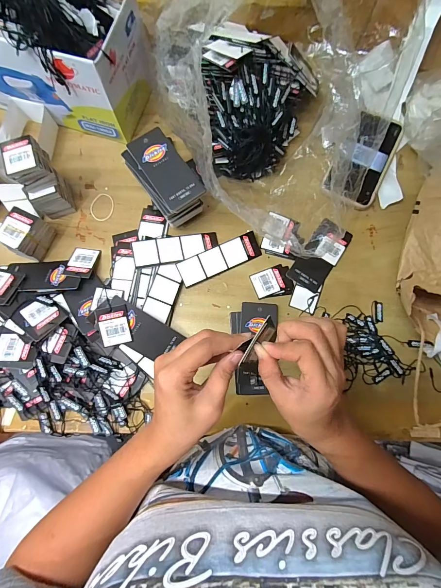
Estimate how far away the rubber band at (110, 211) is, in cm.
44.4
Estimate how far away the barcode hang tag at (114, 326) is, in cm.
37.6
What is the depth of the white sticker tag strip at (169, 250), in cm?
41.5
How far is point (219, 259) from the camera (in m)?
0.42
